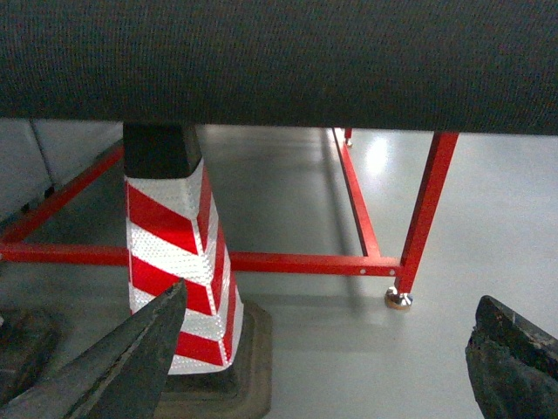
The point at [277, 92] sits 14 centimetres from the camera.
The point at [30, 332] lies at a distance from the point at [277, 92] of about 96 centimetres.
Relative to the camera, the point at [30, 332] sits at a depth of 82 centimetres.
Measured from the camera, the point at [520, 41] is 12 centimetres away.
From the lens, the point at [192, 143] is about 55 centimetres away.
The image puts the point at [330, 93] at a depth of 14 centimetres.
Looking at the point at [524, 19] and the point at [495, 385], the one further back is the point at [524, 19].
